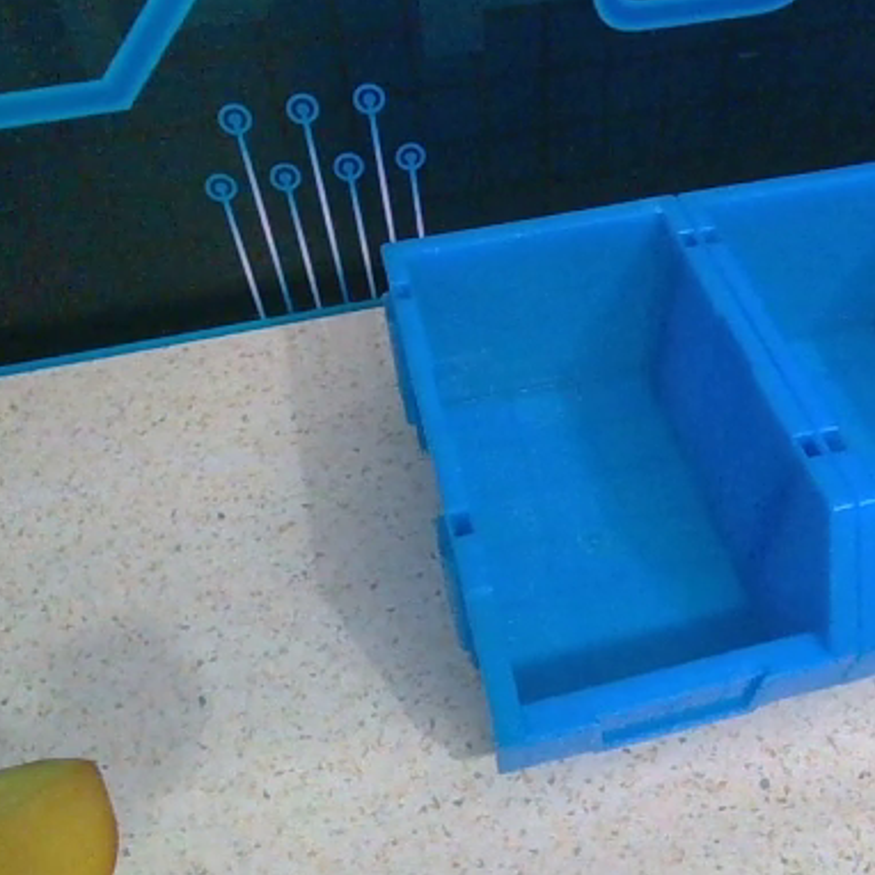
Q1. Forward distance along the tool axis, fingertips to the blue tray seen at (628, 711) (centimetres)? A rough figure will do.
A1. 21 cm

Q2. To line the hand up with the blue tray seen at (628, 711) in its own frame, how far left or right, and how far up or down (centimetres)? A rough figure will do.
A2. 3 cm right; 17 cm down

